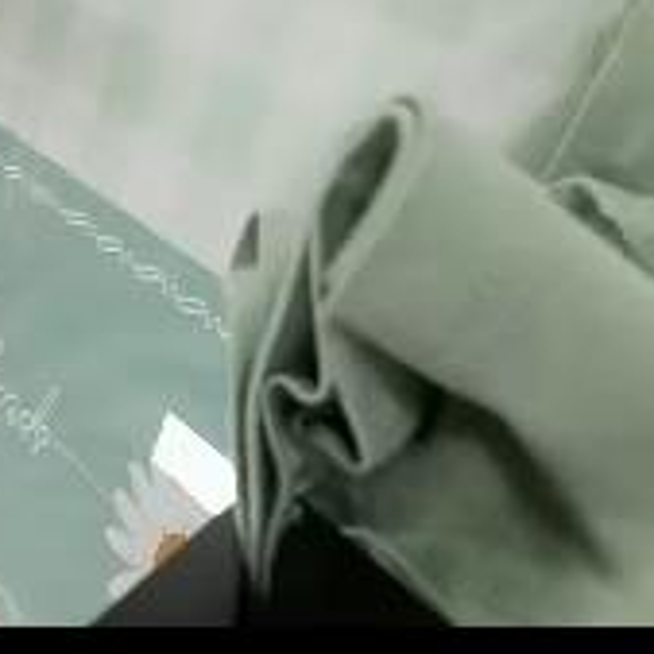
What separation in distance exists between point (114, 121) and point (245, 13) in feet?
0.331

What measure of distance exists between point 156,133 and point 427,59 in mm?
154

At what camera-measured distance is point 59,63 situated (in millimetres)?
472

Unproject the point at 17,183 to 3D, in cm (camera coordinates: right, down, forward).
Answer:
(-18.0, -8.4, 50.7)

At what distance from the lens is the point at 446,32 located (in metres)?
0.311

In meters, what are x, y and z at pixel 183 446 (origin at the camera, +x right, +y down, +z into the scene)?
(-0.067, 0.056, 0.408)

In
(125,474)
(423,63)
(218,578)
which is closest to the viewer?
(218,578)

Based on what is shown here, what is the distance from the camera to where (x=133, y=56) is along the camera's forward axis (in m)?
0.429

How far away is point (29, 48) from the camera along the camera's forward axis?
49.3 centimetres

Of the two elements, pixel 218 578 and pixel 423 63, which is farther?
pixel 423 63

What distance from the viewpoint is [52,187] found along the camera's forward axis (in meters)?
0.481

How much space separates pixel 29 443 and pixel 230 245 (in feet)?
0.673

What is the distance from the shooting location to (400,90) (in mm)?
324

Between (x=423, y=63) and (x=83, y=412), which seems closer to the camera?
(x=423, y=63)

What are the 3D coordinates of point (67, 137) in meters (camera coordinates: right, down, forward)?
(-0.139, -0.102, 0.469)

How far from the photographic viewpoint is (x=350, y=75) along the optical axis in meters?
0.339

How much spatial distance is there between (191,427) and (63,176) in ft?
0.544

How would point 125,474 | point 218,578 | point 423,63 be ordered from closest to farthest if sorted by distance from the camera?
point 218,578
point 423,63
point 125,474

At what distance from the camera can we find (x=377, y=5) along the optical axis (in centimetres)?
33.0

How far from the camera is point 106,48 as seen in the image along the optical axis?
444mm

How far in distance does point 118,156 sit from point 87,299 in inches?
3.04

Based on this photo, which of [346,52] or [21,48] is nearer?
[346,52]

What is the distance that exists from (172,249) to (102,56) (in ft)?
0.376
